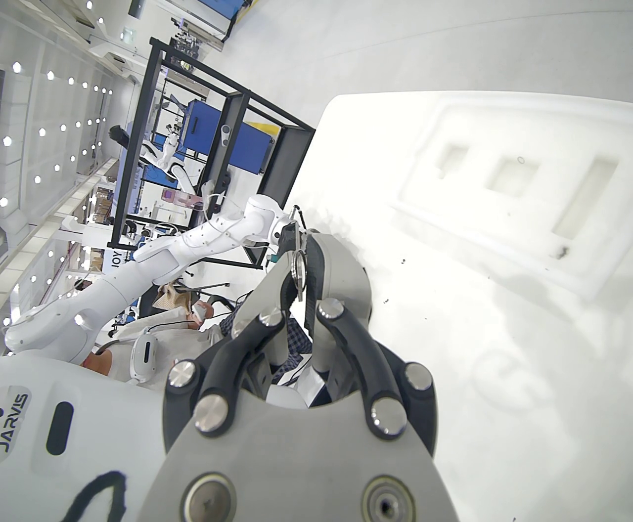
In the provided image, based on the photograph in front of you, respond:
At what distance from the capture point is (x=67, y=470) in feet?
0.802

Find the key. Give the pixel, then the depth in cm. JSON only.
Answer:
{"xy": [297, 270], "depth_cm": 11.2}

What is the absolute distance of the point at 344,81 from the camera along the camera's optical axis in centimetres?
165.5

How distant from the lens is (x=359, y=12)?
1663mm

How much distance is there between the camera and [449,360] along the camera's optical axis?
35.0cm

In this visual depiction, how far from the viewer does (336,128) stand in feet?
2.180

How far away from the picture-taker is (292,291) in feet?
0.362

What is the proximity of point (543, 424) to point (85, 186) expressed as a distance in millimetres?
7160

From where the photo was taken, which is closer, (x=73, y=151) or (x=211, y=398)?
(x=211, y=398)

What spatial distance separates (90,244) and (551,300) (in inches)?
258.08

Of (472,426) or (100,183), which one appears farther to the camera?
(100,183)

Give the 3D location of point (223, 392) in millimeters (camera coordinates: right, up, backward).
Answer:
(-23, -37, -63)

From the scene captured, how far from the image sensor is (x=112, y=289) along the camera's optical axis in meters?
0.509

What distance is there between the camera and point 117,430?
0.307 m

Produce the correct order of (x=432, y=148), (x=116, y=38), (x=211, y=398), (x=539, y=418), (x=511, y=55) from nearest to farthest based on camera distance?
(x=211, y=398)
(x=539, y=418)
(x=432, y=148)
(x=511, y=55)
(x=116, y=38)

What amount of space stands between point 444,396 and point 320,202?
51.7 cm

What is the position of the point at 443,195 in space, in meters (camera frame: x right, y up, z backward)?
(0.216, 0.095, -0.363)

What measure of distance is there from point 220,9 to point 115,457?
7002 millimetres
